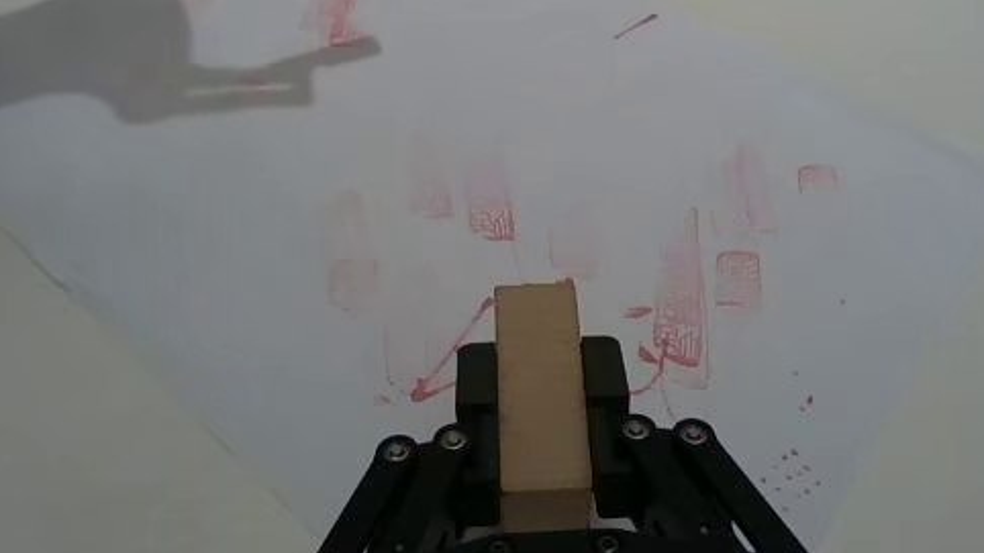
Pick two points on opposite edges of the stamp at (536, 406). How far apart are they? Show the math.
True size ≈ 1.7 cm
Opposite edges: (496, 408), (585, 404)
Size in the image = √((585 − 496)² + (408 − 404)²) = 89 px
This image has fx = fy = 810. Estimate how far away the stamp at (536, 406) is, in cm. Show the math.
Distance from the camera = focal length × true size / size in the image = 810 × 1.7 / 89 = 15.5 cm
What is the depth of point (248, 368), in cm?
21.1
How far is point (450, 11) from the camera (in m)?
0.292
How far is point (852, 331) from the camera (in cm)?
22.1
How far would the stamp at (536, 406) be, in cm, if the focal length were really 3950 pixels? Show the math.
Distance from the camera = focal length × true size / size in the image = 3950 × 1.7 / 89 = 75.4 cm
